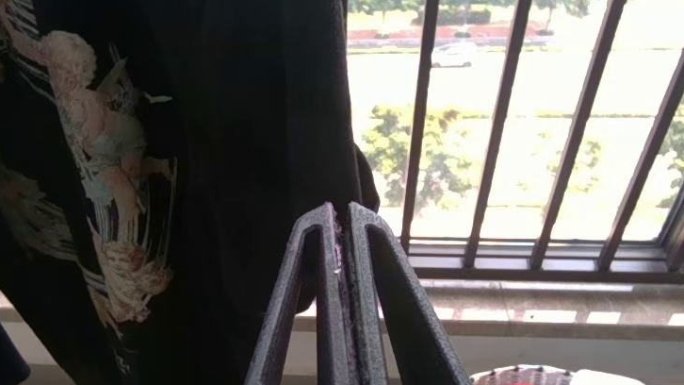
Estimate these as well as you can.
Query: How long would a straight line from the spot at pixel (663,232) to the basket @ (512,371) be?
Result: About 46 centimeters.
Query: How far is it from the spot at pixel (430,239) over to the spot at pixel (468,300)?
Result: 14 centimeters or so.
Query: Compute the depth of the basket @ (512,371) in camera coordinates.
Result: Roughly 99 centimeters from the viewpoint.
Query: The spot at pixel (663,232) is how far from the camera?
Result: It's 123 centimeters away.
Query: For this image, determine the depth of the spot at pixel (468,300).
Result: About 118 centimeters.
Query: What's the distance from my viewpoint to the spot at pixel (490,321)?
Result: It's about 114 centimeters away.
